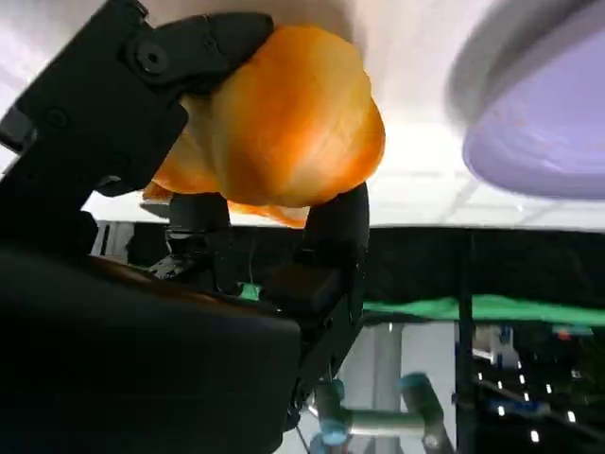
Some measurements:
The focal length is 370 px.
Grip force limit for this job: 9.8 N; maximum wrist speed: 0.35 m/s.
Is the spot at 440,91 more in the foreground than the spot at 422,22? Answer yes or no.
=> no
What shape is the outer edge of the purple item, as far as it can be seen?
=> Curved and rounded
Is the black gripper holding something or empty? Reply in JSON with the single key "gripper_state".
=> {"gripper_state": "holding something"}
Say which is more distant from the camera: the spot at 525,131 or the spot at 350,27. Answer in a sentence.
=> Of the spot at 525,131 and the spot at 350,27, the camera is farther from the spot at 525,131.
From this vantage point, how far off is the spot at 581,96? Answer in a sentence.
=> The camera depth at the spot at 581,96 is 156 millimetres.
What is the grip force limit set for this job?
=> 9.8 N
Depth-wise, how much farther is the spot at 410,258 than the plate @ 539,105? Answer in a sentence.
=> The front-to-back separation from the plate @ 539,105 back to the spot at 410,258 is 588 millimetres.
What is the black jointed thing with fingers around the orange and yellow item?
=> It is a robot gripper.
